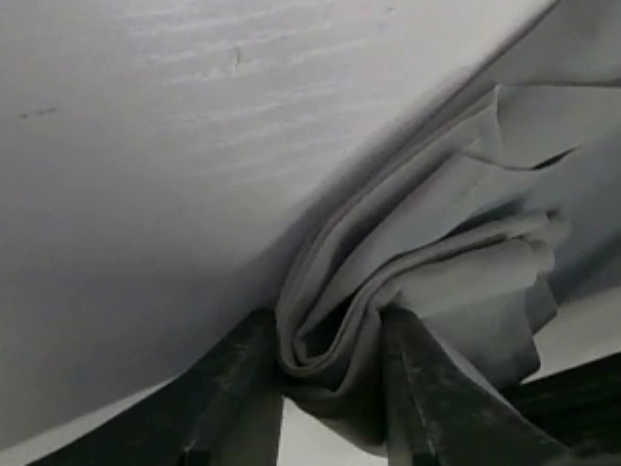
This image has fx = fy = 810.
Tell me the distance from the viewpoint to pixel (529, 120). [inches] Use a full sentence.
Pixel (529, 120) sits 5.6 in from the camera.
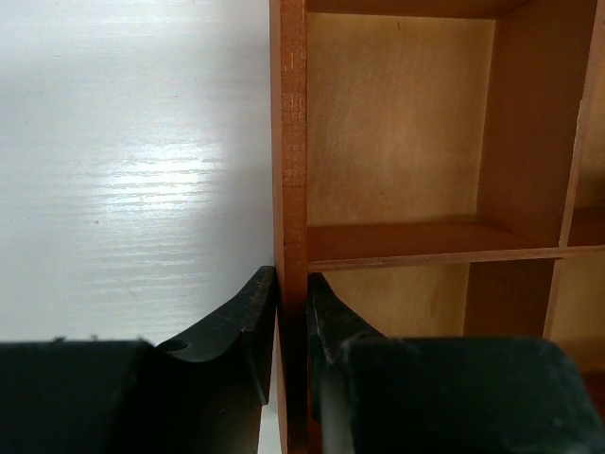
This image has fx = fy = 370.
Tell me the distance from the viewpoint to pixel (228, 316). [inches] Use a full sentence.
Pixel (228, 316) sits 3.6 in from the camera.
